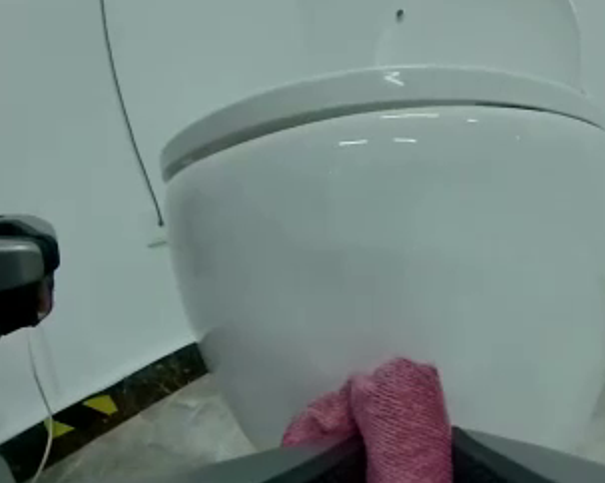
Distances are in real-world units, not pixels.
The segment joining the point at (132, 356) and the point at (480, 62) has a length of 94 cm.
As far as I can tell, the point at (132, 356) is 72 cm from the camera.
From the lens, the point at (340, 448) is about 8 cm away.
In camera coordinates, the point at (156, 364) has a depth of 74 cm.
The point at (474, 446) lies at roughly 6 cm from the camera.
